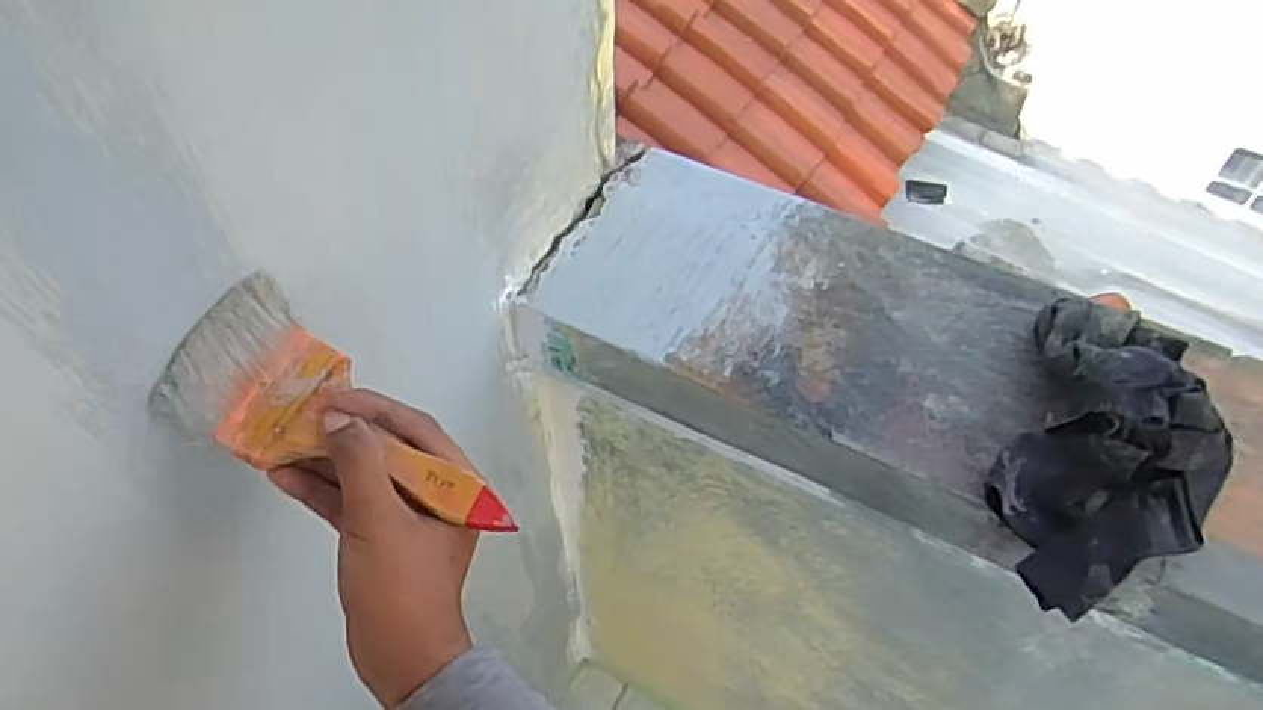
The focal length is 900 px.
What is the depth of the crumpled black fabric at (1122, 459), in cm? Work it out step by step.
Opposite edges: (1138, 316), (1044, 610)
Actual size parallel to the image plane ≈ 20.3 cm
Size in the image = √((1138 − 1044)² + (610 − 316)²) = 309 px
Distance = focal length × actual size ÷ size in the image = 900 × 20.3 ÷ 309 = 59.1 cm
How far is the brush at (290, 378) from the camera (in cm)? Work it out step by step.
Opposite edges: (245, 275), (515, 531)
Actual size parallel to the image plane ≈ 17.5 cm
Size in the image = √((515 − 245)² + (531 − 275)²) = 372 px
Distance = focal length × actual size ÷ size in the image = 900 × 17.5 ÷ 372 = 42.3 cm
